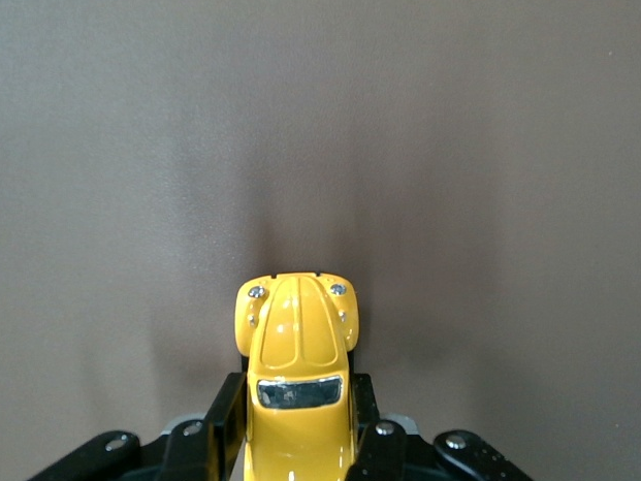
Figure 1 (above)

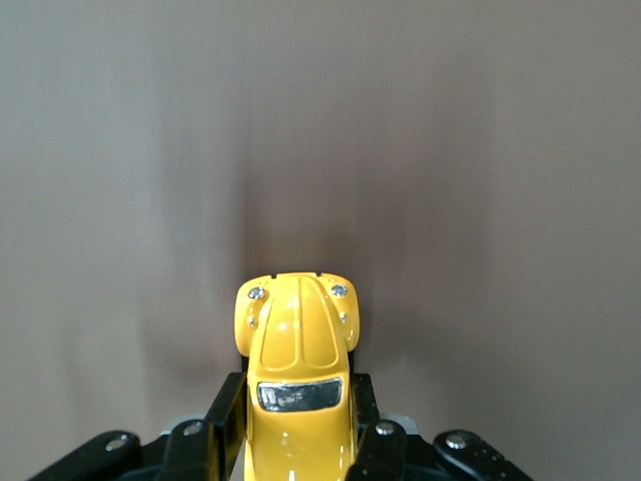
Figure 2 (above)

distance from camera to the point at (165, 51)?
about 148 mm
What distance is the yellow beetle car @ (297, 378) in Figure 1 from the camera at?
about 138 mm
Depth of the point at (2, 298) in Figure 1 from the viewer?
about 160 mm
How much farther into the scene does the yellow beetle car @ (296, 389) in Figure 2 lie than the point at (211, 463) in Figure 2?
about 35 mm
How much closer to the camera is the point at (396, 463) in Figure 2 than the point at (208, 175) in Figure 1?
68 mm
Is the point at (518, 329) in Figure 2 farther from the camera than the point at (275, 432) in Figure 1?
yes
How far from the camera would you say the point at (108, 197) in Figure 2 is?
about 153 mm
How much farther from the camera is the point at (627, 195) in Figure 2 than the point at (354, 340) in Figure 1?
26 mm
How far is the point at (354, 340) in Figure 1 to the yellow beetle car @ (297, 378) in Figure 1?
about 28 mm
